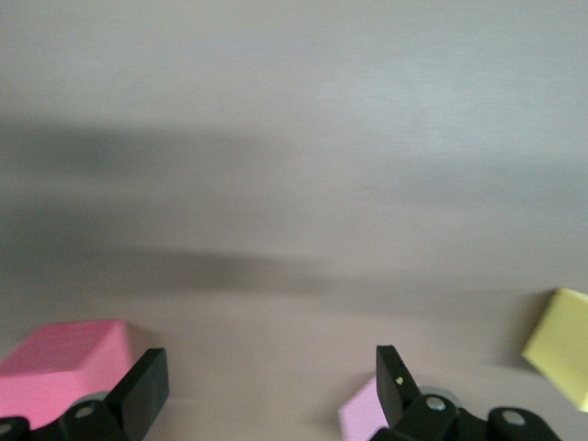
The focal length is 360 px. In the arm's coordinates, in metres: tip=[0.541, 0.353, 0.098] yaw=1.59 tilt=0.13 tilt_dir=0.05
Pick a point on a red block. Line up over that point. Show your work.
Red block: pixel (60, 368)
Spot straight below the gripper: (279, 269)
Error right in the image ≈ -0.132 m
Error up in the image ≈ -0.037 m
Image right, in the arm's axes = (cos(yaw), sin(yaw)) = (cos(1.59), sin(1.59)) = (-0.019, 1.000)
Image up, in the arm's axes = (-sin(yaw), cos(yaw)) = (-1.000, -0.019)
Move = error right × image right + error up × image up = -0.132 × (-0.019, 1.000) + (-0.037) × (-1.000, -0.019) = (0.040, -0.131) m
Goal = tip + move = (0.541, 0.353) + (0.040, -0.131) = (0.581, 0.222) m
Length of the move = √(0.040² + (-0.131)²) = 0.137 m
Lined up already (within 0.02 m)? 0.137 ≥ 0.02, so no
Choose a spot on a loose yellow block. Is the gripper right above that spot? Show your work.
Loose yellow block: pixel (562, 344)
Spot straight below the gripper: (279, 269)
Error right in the image ≈ 0.209 m
Error up in the image ≈ -0.057 m
Image right, in the arm's axes = (cos(yaw), sin(yaw)) = (cos(1.59), sin(1.59)) = (-0.019, 1.000)
Image up, in the arm's axes = (-sin(yaw), cos(yaw)) = (-1.000, -0.019)
Move = error right × image right + error up × image up = 0.209 × (-0.019, 1.000) + (-0.057) × (-1.000, -0.019) = (0.053, 0.210) m
Goal = tip + move = (0.541, 0.353) + (0.053, 0.210) = (0.594, 0.563) m
Length of the move = √(0.053² + 0.210²) = 0.217 m
Lined up (within 0.02 m)? 0.217 ≥ 0.02, so no
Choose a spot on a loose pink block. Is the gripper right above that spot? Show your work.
Loose pink block: pixel (363, 414)
Spot straight below the gripper: (279, 269)
Error right in the image ≈ 0.063 m
Error up in the image ≈ -0.117 m
Image right, in the arm's axes = (cos(yaw), sin(yaw)) = (cos(1.59), sin(1.59)) = (-0.019, 1.000)
Image up, in the arm's axes = (-sin(yaw), cos(yaw)) = (-1.000, -0.019)
Move = error right × image right + error up × image up = 0.063 × (-0.019, 1.000) + (-0.117) × (-1.000, -0.019) = (0.116, 0.065) m
Goal = tip + move = (0.541, 0.353) + (0.116, 0.065) = (0.657, 0.418) m
Length of the move = √(0.116² + 0.065²) = 0.133 m
Lined up (within 0.02 m)? 0.133 ≥ 0.02, so no
